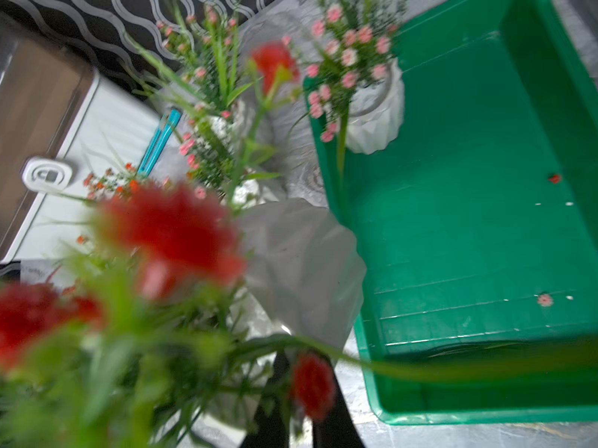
- camera range gap the surface at (550, 298) over the surface at (339, 425): 18.4 centimetres
- 3D distance between the surface at (339, 425) and the surface at (550, 298): 30.3 centimetres
- nearer of the surface at (323, 384) and the surface at (552, 134): the surface at (323, 384)
- real distance the surface at (498, 277) to the surface at (323, 384): 28.0 centimetres
- the surface at (498, 277) observed depth: 26.3 centimetres
- depth of the surface at (352, 143): 30.4 centimetres
